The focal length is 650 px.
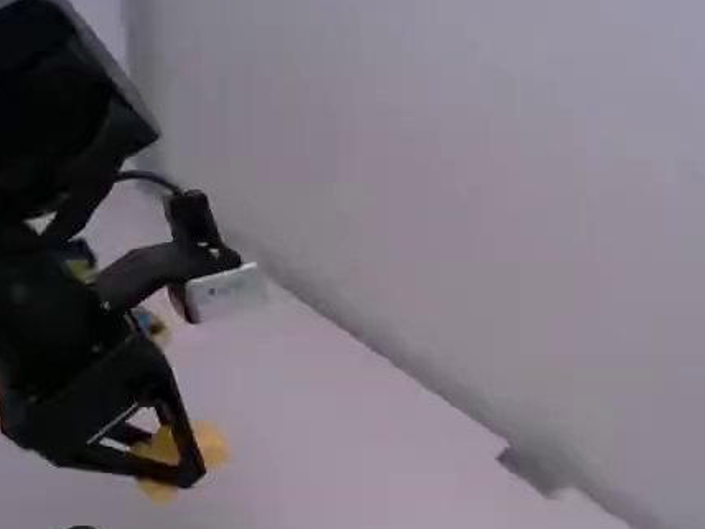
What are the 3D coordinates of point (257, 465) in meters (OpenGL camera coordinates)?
(-0.082, -0.175, -0.559)

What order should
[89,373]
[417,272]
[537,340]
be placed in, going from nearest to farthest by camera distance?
1. [89,373]
2. [537,340]
3. [417,272]

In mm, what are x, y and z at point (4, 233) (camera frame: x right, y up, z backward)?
(-139, 12, -275)

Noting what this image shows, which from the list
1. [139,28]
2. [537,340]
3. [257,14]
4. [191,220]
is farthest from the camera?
[139,28]

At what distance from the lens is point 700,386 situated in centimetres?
49.6

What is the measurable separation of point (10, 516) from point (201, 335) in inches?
10.72

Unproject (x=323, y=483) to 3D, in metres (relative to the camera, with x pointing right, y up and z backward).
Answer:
(-0.025, -0.189, -0.547)

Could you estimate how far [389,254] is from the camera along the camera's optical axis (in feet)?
2.351

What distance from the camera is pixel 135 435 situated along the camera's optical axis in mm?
340

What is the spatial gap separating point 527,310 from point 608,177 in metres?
0.150

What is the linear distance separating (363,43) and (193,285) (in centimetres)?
43.2

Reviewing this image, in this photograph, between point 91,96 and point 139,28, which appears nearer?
point 91,96

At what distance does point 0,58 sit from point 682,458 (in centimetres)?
54.7

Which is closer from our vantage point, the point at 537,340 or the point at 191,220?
the point at 191,220

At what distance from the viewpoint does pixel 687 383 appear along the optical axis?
1.650 feet

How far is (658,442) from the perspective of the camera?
0.534 metres

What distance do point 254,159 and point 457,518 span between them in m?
0.517

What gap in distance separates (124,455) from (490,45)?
0.441 metres

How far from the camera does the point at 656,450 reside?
1.761ft

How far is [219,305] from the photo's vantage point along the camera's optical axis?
1.063ft

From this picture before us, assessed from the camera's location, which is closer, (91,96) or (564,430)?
(91,96)

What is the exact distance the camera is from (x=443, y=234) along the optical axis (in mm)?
655

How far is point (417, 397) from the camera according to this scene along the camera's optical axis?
664mm
